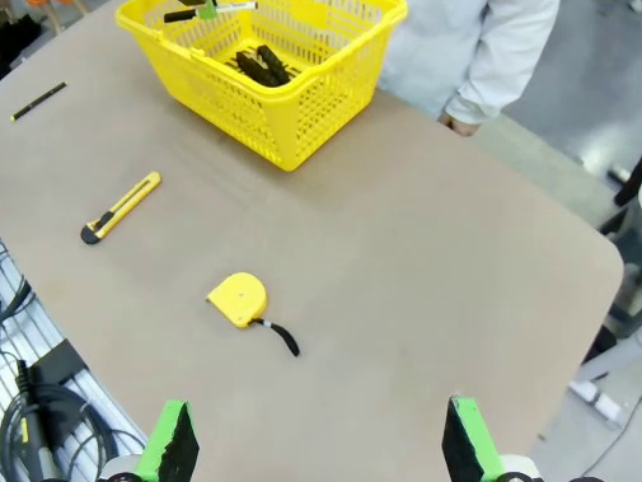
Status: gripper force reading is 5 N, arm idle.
### Is the spot at (296, 331) located more distant from the camera compared to the spot located at (121, 207)?
No.

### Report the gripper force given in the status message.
5 N

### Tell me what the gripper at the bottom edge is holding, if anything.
The gripper at the bottom edge isn't holding anything.

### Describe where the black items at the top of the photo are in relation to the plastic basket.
Some black items are inside the yellow plastic basket.

### How distant is the spot located at (121, 207) from the spot at (228, 47)? Answer in a sentence.
The Euclidean distance from the spot at (228, 47) to the spot located at (121, 207) measures 35.2 cm.

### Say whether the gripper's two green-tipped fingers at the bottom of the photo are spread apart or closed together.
The two fingers are spread wide apart.

### Depth estimate for the spot at (570, 96), please. Answer in a sentence.
Looking through the camera, the spot at (570, 96) is about 199.8 cm away.

